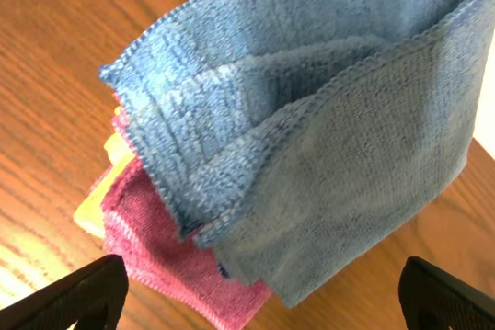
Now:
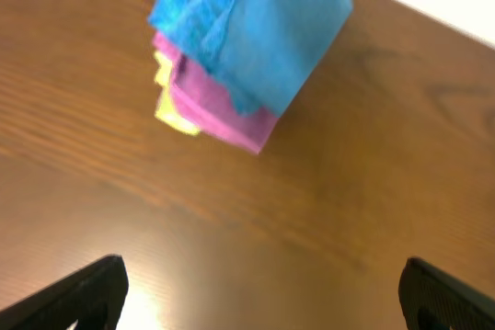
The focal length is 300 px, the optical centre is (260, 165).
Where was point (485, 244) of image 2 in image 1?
out of view
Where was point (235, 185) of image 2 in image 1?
out of view
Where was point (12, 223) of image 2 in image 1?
out of view
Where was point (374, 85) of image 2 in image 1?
[416, 244]
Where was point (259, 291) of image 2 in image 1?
out of view
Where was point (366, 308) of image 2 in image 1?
out of view
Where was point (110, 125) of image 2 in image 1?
out of view
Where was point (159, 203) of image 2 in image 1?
out of view
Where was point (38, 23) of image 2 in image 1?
out of view
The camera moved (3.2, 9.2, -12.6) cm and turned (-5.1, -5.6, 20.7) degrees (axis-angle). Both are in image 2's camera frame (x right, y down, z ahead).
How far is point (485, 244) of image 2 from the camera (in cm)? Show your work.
Match in image 1: out of view, so can't triangulate
Depth ≈ 38.8 cm
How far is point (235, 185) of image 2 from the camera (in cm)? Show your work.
Match in image 1: out of view, so can't triangulate
Depth ≈ 33.8 cm
